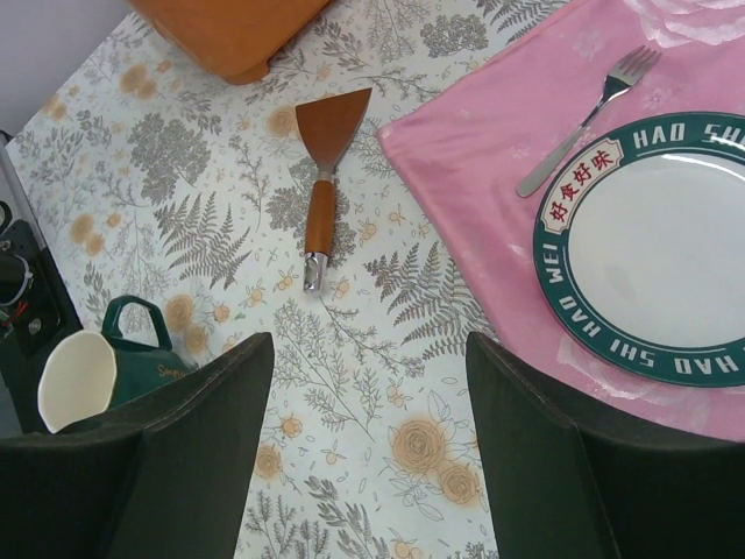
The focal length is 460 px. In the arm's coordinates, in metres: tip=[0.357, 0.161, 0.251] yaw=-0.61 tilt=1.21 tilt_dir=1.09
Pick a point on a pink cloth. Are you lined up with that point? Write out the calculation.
Pink cloth: pixel (461, 150)
Going straight down, the gripper lands at: (471, 397)
Error right in the image ≈ 0.008 m, ignoring height (the point only appears left of the landing spot because of the viewpoint)
Error up in the image ≈ 0.214 m
Image right, in the arm's axes = (cos(yaw), sin(yaw)) = (cos(-0.61), sin(-0.61)) = (0.820, -0.573)
Image up, in the arm's axes = (-sin(yaw), cos(yaw)) = (0.573, 0.820)
Move = error right × image right + error up × image up = 0.008 × (0.820, -0.573) + 0.214 × (0.573, 0.820) = (0.129, 0.171) m
Target = tip + move = (0.357, 0.161) + (0.129, 0.171) = (0.486, 0.332) m
Length of the move = √(0.129² + 0.171²) = 0.214 m
Lined up (within 0.02 m)? 0.214 ≥ 0.02, so no
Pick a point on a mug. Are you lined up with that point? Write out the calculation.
Mug: pixel (97, 372)
Going straight down, the gripper lands at: (471, 397)
Error right in the image ≈ -0.290 m
Error up in the image ≈ 0.021 m
Image right, in the arm's axes = (cos(yaw), sin(yaw)) = (cos(-0.61), sin(-0.61)) = (0.820, -0.573)
Image up, in the arm's axes = (-sin(yaw), cos(yaw)) = (0.573, 0.820)
Move = error right × image right + error up × image up = -0.290 × (0.820, -0.573) + 0.021 × (0.573, 0.820) = (-0.226, 0.183) m
Target = tip + move = (0.357, 0.161) + (-0.226, 0.183) = (0.131, 0.344) m
Length of the move = √((-0.226)² + 0.183²) = 0.291 m
Lined up (within 0.02 m)? 0.291 ≥ 0.02, so no
